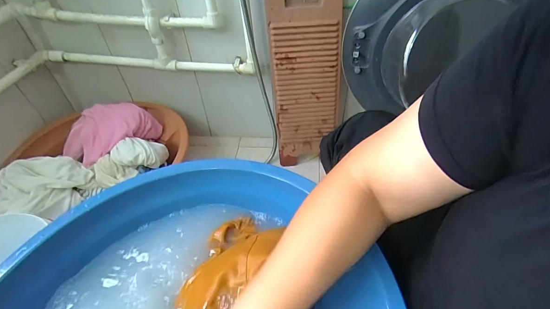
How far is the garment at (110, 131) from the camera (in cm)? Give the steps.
Edges: (62, 155), (158, 120)
True span ~ 30.3 cm
Span in the image = sqrt((158 - 62)**2 + (155 - 120)**2) = 102 px
Focal length ~ 290 px
Depth = focal length * true span / span in the image = 290 * 30.3 / 102 = 86.1 cm
